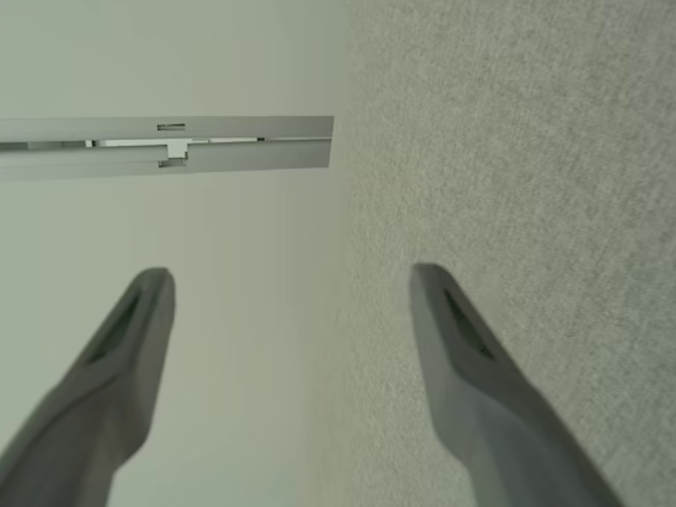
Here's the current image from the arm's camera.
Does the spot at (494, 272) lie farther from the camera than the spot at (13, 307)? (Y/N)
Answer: N
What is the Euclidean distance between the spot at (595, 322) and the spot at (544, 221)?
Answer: 3.3 centimetres
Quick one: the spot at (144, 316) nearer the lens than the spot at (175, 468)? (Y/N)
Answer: Y
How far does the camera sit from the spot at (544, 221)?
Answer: 18.4 centimetres
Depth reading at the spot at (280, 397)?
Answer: 102.7 centimetres
